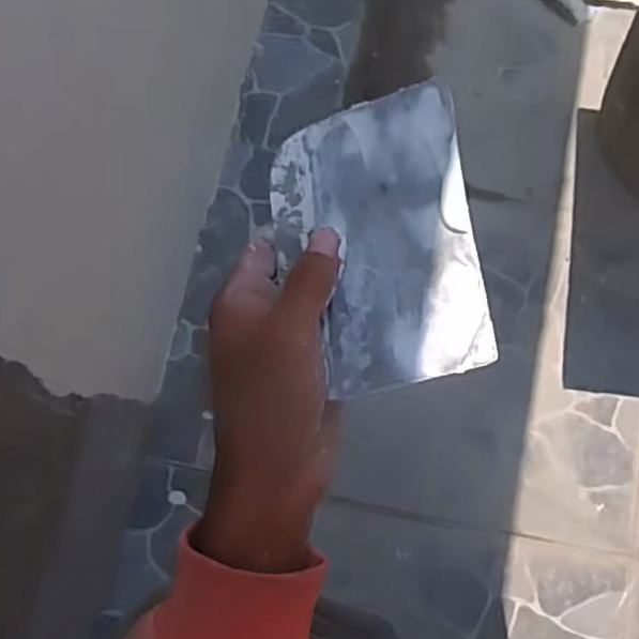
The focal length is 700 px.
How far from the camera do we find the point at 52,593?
55.0cm

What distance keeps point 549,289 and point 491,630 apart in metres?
0.387

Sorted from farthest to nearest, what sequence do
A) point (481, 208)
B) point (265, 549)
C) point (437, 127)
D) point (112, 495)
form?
1. point (481, 208)
2. point (112, 495)
3. point (437, 127)
4. point (265, 549)

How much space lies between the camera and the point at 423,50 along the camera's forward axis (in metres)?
0.919

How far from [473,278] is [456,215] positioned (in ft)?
0.102

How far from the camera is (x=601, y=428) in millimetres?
741

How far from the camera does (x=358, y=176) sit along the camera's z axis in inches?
13.61

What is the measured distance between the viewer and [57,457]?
54.9cm

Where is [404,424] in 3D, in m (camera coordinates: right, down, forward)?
(0.093, 0.116, 0.750)

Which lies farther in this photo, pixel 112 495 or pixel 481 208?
pixel 481 208

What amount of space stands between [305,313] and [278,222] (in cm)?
6.8

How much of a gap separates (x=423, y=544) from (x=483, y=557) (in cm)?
6.5

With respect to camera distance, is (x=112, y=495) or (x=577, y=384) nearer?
(x=112, y=495)

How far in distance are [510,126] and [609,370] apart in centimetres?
32.8

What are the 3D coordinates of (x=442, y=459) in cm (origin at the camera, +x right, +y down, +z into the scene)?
(13.5, 15.4, 74.2)

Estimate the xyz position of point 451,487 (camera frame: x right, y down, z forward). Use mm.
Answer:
(143, 183, 732)

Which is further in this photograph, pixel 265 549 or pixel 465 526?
pixel 465 526

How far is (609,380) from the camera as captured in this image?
76.3 centimetres

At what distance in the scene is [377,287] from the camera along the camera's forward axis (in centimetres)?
32.1

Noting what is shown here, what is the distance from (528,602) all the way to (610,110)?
56.7 cm

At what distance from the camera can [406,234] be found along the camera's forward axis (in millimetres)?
322

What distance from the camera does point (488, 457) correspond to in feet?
2.427

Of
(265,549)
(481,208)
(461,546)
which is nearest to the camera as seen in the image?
(265,549)
